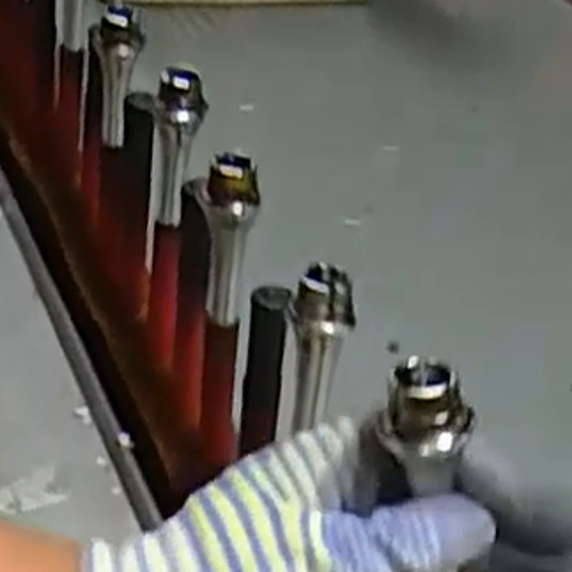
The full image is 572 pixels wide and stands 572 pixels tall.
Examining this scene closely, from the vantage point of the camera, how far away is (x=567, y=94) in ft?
4.238

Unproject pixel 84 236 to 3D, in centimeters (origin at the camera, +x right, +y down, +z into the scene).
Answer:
(-14.4, -3.5, 86.6)

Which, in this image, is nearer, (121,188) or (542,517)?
(542,517)

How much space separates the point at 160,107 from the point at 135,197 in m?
0.152

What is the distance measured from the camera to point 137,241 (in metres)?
0.811

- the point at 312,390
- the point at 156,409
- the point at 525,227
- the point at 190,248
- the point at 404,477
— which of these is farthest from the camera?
the point at 525,227

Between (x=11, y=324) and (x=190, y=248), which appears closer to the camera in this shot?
(x=190, y=248)

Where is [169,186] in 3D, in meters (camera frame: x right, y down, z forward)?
(-0.063, -0.053, 0.660)

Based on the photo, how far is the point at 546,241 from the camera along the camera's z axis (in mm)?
1387

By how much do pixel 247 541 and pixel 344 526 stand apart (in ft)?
0.101

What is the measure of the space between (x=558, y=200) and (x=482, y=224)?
0.089 metres

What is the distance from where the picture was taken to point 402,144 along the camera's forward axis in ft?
4.427

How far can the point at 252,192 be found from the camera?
0.545m

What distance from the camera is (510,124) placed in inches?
52.38

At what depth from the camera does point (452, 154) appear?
4.418 ft

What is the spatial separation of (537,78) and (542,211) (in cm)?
15.1

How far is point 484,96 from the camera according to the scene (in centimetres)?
132.0

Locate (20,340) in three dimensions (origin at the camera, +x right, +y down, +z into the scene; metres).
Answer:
(-0.177, 0.036, 0.801)

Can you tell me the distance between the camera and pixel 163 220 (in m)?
0.667

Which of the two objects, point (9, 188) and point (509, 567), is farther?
point (9, 188)

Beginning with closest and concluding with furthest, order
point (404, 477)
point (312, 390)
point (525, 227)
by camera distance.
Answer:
point (404, 477)
point (312, 390)
point (525, 227)

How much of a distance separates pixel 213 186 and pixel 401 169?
0.840m
